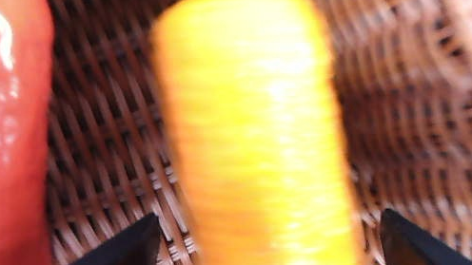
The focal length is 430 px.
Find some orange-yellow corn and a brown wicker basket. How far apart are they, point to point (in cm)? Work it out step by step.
Orange-yellow corn: pixel (242, 49), depth ≈ 9.9 cm
Brown wicker basket: pixel (449, 144), depth ≈ 12.2 cm
Gap in the image plane ≈ 6.1 cm
Depth gap = 12.2 − 9.9 = 2.3 cm
Straight-line distance = √(gap in the image plane² + depth gap²) = √(6.1² + 2.3²) = 6.5 cm
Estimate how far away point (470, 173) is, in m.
0.12
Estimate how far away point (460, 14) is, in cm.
10.9
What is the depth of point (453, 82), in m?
0.12
